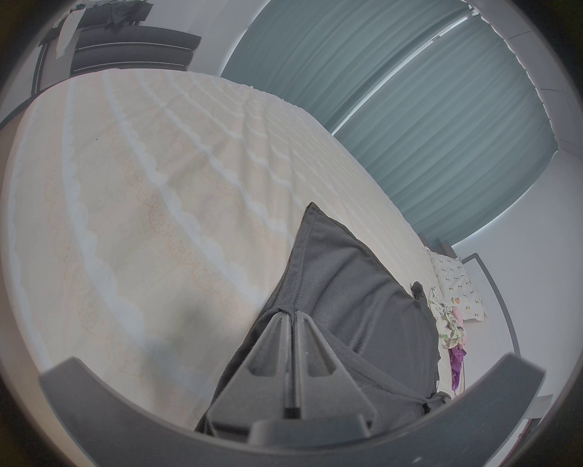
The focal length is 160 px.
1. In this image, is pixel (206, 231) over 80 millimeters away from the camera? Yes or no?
Yes
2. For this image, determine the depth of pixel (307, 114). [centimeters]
93.9 centimeters
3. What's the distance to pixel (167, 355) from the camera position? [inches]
2.5 inches
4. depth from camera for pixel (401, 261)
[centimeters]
44.3 centimeters
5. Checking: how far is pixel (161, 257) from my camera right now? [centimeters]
9.2 centimeters
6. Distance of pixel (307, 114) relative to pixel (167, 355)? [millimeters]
1274 millimeters
